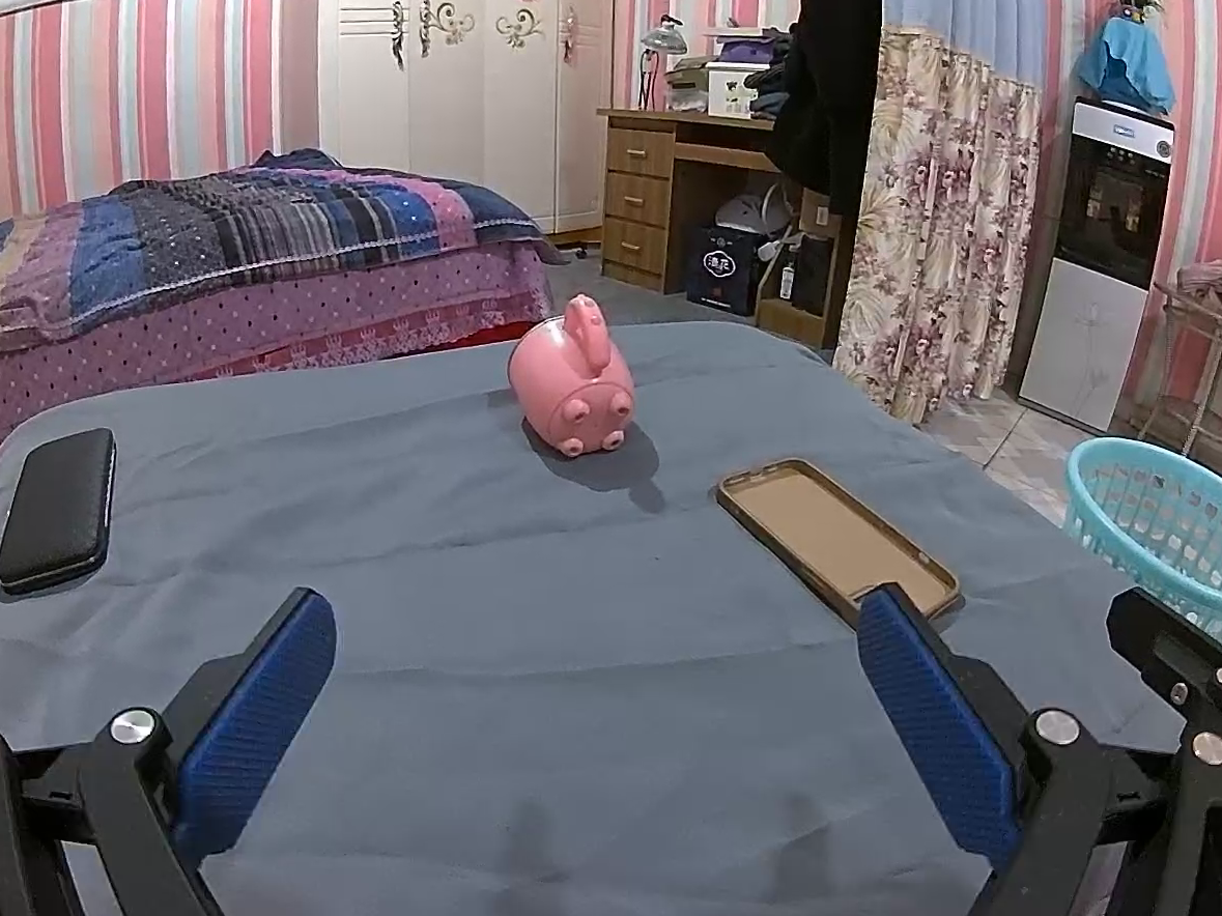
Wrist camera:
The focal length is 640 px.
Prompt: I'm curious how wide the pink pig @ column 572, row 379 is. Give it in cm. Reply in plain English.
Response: A grasp on the pink pig @ column 572, row 379 requires a jaw opening of about 7.1cm.

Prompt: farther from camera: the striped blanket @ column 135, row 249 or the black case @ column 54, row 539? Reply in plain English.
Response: Depth comparison of the striped blanket @ column 135, row 249 and the black case @ column 54, row 539: the farther is the striped blanket.

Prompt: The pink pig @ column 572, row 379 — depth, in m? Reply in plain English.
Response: The pink pig @ column 572, row 379 appears at a camera distance of 0.397m.

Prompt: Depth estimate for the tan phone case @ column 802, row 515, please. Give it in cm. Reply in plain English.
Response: Measured from the camera, the tan phone case @ column 802, row 515 is 36.2cm away.

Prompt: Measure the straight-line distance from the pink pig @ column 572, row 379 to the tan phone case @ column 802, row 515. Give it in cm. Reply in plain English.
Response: The real-world distance between the pink pig @ column 572, row 379 and the tan phone case @ column 802, row 515 is approximately 16.3cm.

